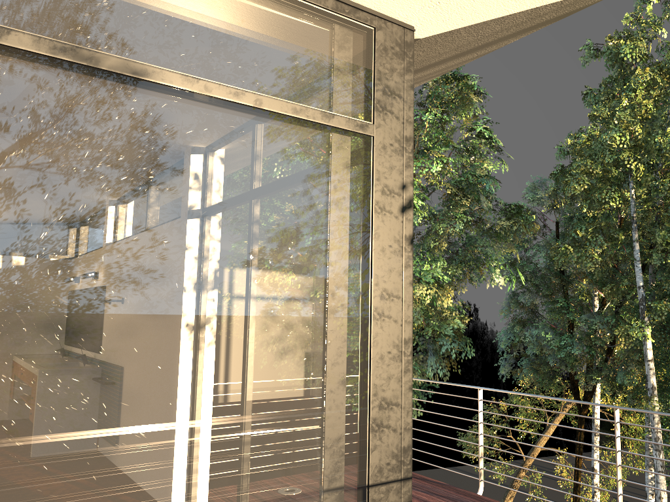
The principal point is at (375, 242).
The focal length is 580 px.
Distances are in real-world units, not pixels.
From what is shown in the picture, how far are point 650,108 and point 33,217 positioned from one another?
14702 millimetres

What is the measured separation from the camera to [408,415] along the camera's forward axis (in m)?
2.21

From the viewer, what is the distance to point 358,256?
215cm

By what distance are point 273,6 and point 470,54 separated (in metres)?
1.25

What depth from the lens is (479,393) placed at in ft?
14.3

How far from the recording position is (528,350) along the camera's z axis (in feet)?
60.6

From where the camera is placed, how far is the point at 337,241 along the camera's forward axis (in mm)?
2097

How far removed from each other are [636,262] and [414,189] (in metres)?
6.84

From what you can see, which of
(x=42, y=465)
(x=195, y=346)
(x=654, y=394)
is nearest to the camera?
(x=42, y=465)

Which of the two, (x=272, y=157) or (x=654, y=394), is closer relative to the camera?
(x=272, y=157)

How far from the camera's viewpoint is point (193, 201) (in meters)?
1.79

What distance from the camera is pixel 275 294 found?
1.93 metres

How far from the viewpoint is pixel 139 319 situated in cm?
166

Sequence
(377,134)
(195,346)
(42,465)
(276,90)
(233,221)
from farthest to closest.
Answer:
(377,134)
(276,90)
(233,221)
(195,346)
(42,465)

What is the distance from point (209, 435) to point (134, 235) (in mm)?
640

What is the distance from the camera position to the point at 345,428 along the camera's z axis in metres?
2.04

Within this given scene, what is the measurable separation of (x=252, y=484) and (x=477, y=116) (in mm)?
10130

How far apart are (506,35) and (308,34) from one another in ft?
3.55

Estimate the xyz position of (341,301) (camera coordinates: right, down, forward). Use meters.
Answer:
(-0.12, 0.21, 2.08)

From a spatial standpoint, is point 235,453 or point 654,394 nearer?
point 235,453

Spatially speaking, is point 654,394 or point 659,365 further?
point 659,365

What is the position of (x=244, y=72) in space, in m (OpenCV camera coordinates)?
(-0.44, -0.57, 1.93)

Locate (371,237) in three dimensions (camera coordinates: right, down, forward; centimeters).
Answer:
(-2, -2, 219)
